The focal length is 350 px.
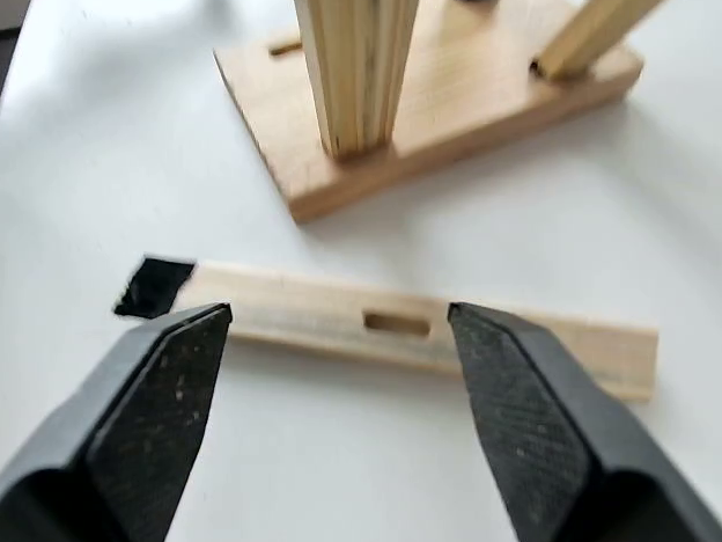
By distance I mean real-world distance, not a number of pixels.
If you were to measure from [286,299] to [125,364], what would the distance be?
0.101 meters

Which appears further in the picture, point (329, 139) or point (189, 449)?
point (329, 139)

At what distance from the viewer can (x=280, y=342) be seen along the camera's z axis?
0.154 m

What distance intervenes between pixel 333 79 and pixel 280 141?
2.12 inches

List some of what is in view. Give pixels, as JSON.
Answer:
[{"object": "loose leg", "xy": [395, 323]}]

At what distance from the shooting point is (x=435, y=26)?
233 mm

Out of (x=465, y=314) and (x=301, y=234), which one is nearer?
(x=465, y=314)

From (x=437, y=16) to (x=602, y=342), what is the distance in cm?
21.7

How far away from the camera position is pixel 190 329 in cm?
7.6

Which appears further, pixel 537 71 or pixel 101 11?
pixel 101 11

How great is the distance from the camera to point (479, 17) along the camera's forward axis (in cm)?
23.6

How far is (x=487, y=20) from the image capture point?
23.4 cm

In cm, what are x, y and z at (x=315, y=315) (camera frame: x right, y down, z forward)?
(-2.1, 2.0, 15.7)

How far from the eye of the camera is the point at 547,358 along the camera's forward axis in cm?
6.4

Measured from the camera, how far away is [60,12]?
28.9 centimetres

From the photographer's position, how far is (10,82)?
254 mm

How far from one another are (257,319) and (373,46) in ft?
0.397

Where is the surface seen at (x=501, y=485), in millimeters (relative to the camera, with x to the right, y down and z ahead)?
(29, 44, 71)
